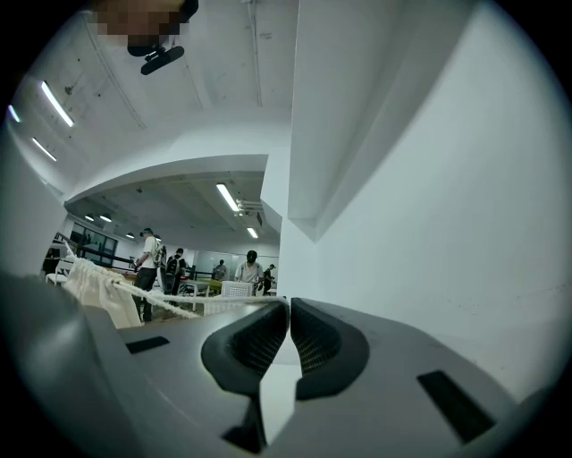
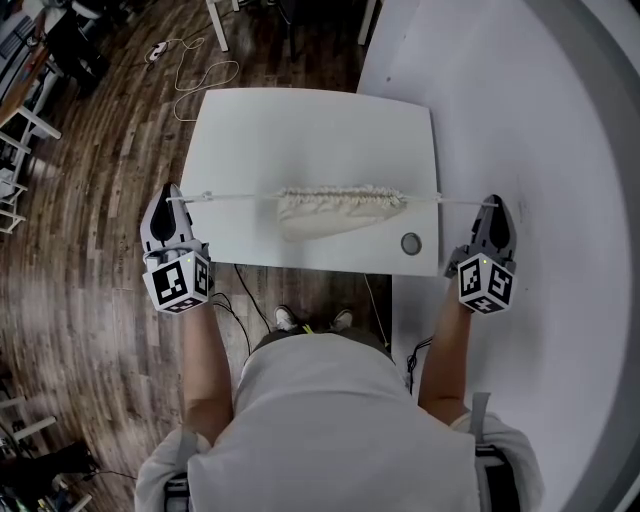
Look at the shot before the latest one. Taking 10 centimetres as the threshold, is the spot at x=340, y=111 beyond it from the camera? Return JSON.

{"answer": true}

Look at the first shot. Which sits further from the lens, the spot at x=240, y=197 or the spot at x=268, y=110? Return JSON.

{"answer": "spot at x=240, y=197"}

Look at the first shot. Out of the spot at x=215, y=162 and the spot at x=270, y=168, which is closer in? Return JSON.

{"answer": "spot at x=270, y=168"}

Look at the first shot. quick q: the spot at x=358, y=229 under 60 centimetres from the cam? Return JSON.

{"answer": true}

